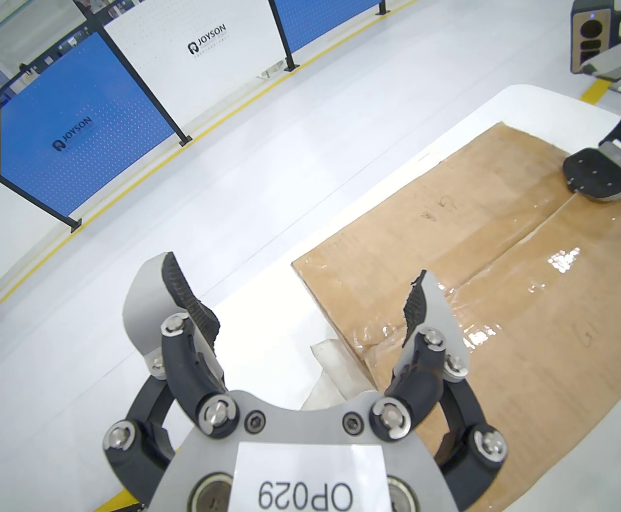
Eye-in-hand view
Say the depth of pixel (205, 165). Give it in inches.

approx. 78.5 in

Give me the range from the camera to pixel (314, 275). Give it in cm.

approx. 23.2 cm

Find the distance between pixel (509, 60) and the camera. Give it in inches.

approx. 58.3 in

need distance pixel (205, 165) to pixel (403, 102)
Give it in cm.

approx. 163.1 cm

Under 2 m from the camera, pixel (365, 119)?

yes

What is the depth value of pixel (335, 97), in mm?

approx. 1900 mm

